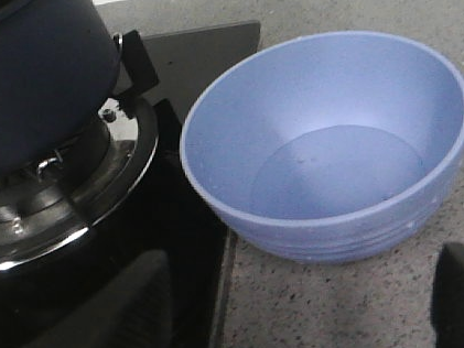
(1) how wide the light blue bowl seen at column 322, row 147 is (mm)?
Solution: 140 mm.
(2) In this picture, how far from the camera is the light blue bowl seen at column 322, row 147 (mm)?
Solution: 345 mm.
